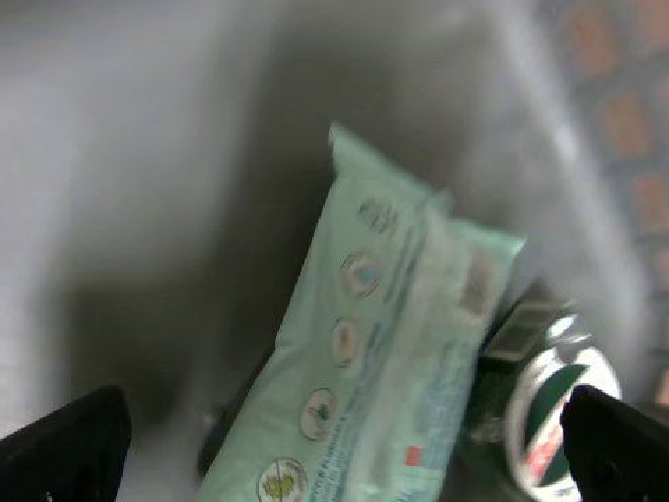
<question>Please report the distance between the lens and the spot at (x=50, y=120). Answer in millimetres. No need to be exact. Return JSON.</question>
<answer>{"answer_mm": 117}</answer>
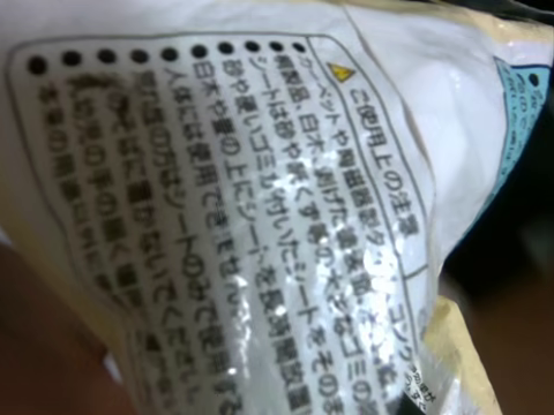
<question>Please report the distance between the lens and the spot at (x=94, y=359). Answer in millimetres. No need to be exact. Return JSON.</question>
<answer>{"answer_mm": 530}</answer>
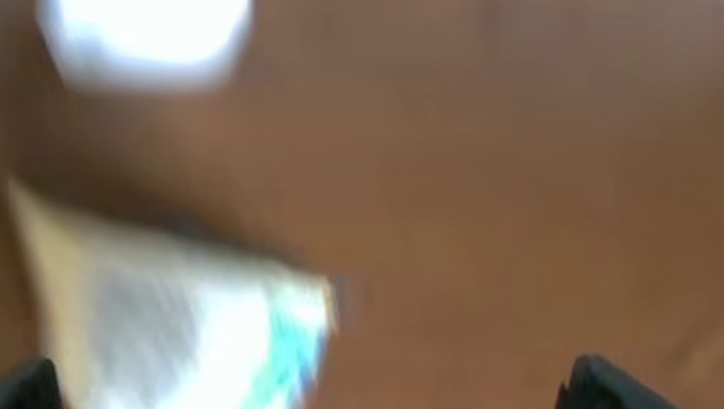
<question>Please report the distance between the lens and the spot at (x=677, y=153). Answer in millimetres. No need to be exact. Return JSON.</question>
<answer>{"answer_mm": 589}</answer>
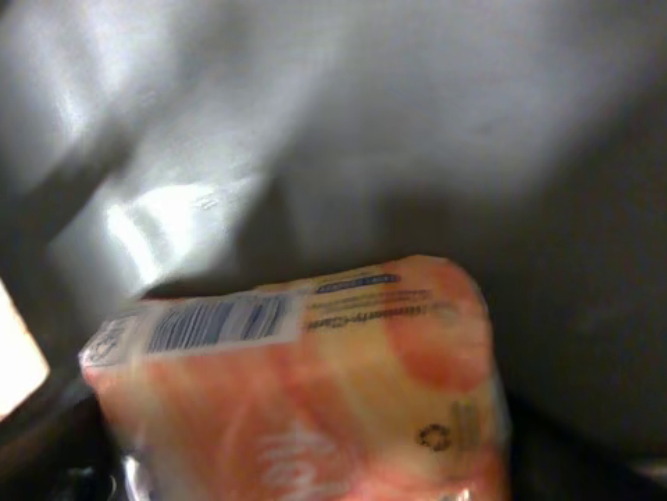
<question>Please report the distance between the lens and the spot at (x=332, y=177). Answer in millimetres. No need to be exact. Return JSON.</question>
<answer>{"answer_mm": 78}</answer>
